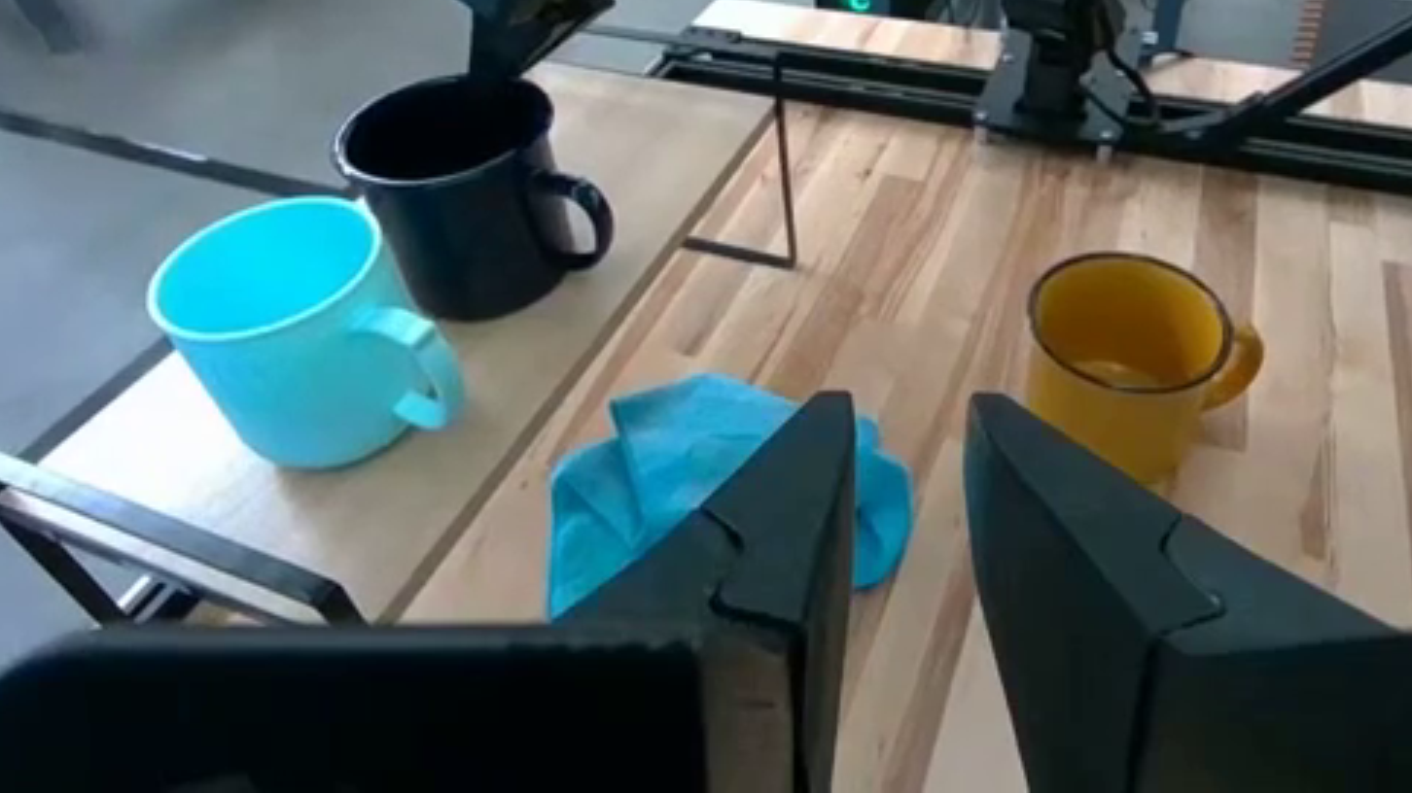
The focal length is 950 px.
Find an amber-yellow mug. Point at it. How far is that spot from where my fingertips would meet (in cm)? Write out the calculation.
Where the fingertips would meet: pixel (925, 441), depth ≈ 11.0 cm
Amber-yellow mug: pixel (1145, 357), depth ≈ 58.8 cm
Forward = object depth - fingertip depth = 58.8 - 11.0 = 47.8 cm
Right of the fingertips ≈ 18.1 cm
Down from the fingertips ≈ 3.1 cm
Total distance = √(forward² + right² + down²) = √(47.8² + 18.1² + 3.1²) = 51.2 cm
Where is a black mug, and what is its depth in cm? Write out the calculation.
Pixel: (439, 150)
Edge pixels: (417, 86), (538, 299)
Apparent span = √((538 - 417)² + (299 - 86)²) = 245 px
Real span ≈ 12.3 cm
Depth = focal length · real span / apparent span = 950 · 12.3 / 245 = 47.7 cm
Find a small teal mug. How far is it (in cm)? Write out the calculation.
Pixel: (322, 365)
Edge pixels: (232, 216), (371, 452)
Apparent span = √((371 - 232)² + (452 - 216)²) = 274 px
Real span ≈ 11.4 cm
Depth = focal length · real span / apparent span = 950 · 11.4 / 274 = 39.5 cm
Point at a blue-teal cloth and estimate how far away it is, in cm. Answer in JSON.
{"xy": [698, 424], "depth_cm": 56.6}
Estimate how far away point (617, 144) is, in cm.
58.7
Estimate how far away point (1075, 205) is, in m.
0.77
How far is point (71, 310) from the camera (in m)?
2.05
